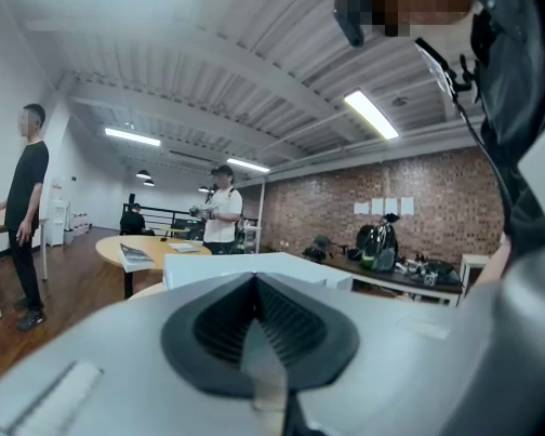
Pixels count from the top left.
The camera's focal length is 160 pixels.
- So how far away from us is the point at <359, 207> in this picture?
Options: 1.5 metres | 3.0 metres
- 3.0 metres
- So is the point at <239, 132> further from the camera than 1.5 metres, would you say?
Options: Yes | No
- Yes
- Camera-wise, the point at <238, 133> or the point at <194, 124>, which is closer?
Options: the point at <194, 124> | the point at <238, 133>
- the point at <194, 124>
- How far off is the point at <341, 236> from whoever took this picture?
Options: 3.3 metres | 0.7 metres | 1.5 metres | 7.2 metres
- 3.3 metres
